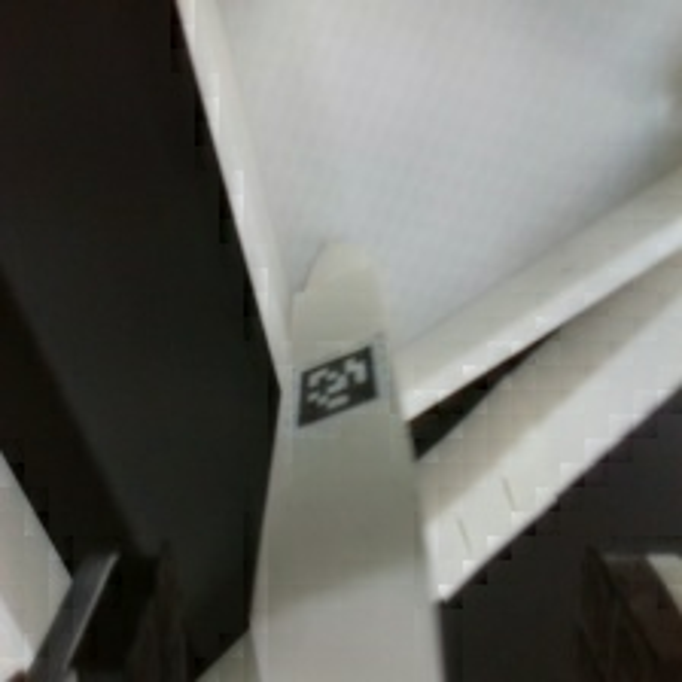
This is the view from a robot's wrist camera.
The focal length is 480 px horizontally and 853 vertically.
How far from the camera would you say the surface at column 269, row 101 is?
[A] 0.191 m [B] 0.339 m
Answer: [A]
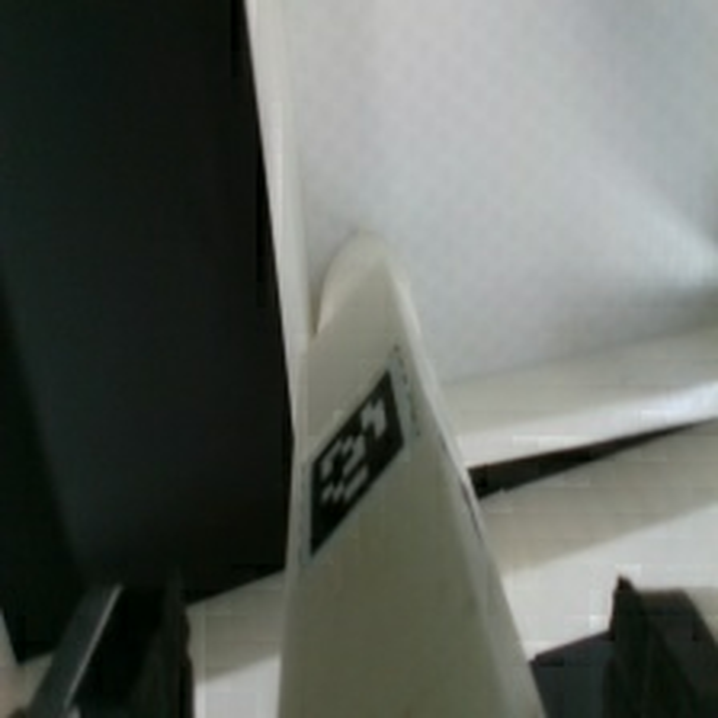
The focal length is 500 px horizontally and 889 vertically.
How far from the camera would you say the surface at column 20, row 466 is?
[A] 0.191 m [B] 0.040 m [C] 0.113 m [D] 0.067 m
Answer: [A]
